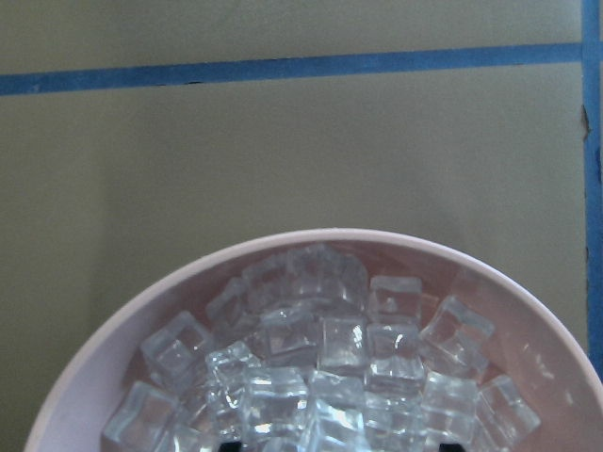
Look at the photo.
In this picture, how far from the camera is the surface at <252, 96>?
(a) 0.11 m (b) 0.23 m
b
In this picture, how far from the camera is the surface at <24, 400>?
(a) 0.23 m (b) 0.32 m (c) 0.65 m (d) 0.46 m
a
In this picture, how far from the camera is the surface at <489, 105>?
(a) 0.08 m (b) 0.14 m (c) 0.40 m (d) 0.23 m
d
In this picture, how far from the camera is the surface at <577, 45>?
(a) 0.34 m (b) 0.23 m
b
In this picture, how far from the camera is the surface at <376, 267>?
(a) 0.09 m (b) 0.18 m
b
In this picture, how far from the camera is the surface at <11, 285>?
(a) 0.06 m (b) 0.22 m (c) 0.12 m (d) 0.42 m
b
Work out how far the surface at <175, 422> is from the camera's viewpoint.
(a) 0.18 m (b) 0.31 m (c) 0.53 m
a
